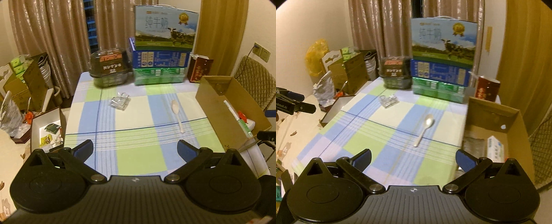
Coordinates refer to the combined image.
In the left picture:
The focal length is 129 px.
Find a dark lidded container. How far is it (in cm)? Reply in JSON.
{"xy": [110, 67], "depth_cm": 53.5}
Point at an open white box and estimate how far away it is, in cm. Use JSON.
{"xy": [47, 131], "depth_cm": 71.7}
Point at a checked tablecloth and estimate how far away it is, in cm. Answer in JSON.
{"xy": [134, 163], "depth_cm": 37.0}
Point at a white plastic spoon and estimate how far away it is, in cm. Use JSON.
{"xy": [177, 113], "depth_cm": 50.7}
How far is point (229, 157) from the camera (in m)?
0.07
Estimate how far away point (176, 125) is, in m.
0.47
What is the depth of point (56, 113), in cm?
74.6
